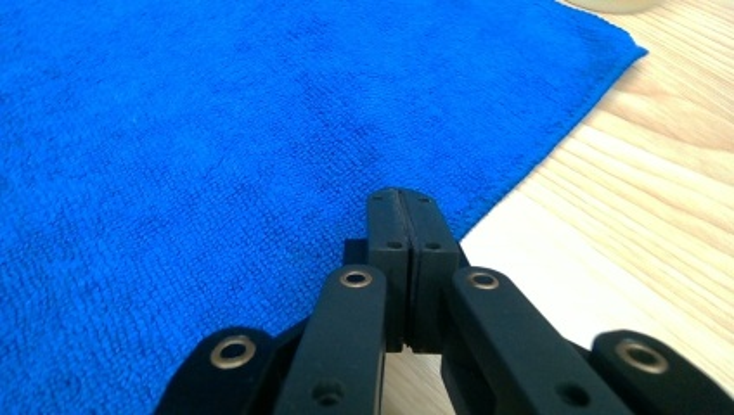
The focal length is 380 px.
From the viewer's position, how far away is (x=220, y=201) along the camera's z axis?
10.6cm

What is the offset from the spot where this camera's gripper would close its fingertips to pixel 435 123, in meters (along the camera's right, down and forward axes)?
(0.014, -0.034, 0.012)

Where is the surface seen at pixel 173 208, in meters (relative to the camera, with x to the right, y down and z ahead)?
(-0.054, 0.000, 0.104)

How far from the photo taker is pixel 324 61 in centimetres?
14.7

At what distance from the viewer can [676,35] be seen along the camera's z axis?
0.549 ft

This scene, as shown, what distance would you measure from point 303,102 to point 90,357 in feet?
0.311

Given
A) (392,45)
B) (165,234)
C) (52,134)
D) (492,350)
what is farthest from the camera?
(392,45)

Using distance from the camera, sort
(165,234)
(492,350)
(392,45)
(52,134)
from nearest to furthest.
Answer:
(492,350), (165,234), (52,134), (392,45)

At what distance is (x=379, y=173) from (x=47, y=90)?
0.428 feet

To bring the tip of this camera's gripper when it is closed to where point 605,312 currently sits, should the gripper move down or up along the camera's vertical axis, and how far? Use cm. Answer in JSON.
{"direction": "down", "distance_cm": 2.4}

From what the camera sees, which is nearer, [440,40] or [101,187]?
[101,187]

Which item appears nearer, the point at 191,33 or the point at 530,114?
the point at 530,114

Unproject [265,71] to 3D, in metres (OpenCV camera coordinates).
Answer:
(-0.039, -0.052, 0.144)

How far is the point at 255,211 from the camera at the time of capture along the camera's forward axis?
10.3 cm

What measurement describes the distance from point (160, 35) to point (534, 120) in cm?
15.6

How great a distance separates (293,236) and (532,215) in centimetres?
7.6

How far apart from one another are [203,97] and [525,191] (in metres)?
0.118

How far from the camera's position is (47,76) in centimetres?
14.5

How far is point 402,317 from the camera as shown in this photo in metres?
0.079

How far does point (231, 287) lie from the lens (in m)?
0.094

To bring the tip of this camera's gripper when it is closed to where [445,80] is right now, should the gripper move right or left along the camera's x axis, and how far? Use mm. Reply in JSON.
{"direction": "right", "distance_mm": 20}

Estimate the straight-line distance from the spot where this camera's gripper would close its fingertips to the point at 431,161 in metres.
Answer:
0.023

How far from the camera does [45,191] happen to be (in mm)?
108

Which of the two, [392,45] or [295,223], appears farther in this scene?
[392,45]

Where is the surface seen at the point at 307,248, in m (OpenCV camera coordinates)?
(-0.015, 0.011, 0.098)

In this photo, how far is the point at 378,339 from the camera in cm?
5.6

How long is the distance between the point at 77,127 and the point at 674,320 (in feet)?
0.643
